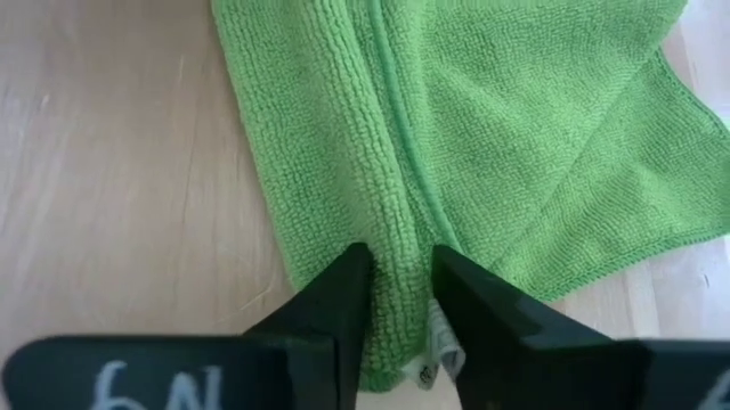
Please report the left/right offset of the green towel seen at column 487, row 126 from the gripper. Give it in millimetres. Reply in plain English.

My estimate is 34 millimeters right.

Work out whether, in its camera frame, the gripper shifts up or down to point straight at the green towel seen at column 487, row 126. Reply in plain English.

Up.

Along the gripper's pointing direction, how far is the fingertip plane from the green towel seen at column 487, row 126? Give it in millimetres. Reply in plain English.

Roughly 40 millimeters.

